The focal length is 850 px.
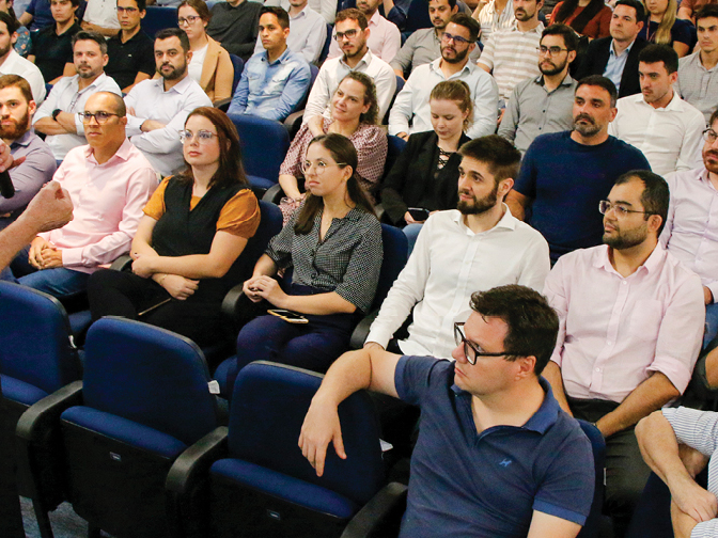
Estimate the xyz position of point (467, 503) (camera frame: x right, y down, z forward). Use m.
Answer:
(0.23, 0.50, 1.84)

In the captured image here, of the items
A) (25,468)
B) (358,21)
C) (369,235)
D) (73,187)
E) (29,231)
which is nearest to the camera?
(29,231)

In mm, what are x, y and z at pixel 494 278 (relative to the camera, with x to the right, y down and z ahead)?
(433, 28, 2698)

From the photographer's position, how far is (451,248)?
2.76m

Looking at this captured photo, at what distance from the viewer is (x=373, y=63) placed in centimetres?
478

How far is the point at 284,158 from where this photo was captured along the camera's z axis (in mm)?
4289

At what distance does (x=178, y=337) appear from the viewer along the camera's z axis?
7.43 ft

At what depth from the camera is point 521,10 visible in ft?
16.0

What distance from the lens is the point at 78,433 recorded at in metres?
2.34

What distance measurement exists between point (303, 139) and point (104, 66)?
152 centimetres

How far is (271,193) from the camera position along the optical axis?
4.05 metres

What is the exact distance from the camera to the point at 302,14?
5.93 metres

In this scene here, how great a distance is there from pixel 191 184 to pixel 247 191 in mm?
251

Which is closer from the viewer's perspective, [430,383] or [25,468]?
[430,383]

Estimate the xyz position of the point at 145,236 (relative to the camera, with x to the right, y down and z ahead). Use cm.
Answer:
(-83, -13, 340)

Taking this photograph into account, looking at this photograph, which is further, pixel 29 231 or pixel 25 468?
pixel 25 468

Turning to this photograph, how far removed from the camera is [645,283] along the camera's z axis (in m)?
2.51

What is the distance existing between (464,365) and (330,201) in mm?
1368

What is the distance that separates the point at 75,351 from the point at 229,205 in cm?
86

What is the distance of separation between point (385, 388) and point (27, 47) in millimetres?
5081

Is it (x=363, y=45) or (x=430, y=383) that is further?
(x=363, y=45)

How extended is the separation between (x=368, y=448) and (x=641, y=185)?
3.84 feet

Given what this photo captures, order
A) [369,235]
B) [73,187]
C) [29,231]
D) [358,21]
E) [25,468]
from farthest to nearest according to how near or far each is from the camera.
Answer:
1. [358,21]
2. [73,187]
3. [369,235]
4. [25,468]
5. [29,231]
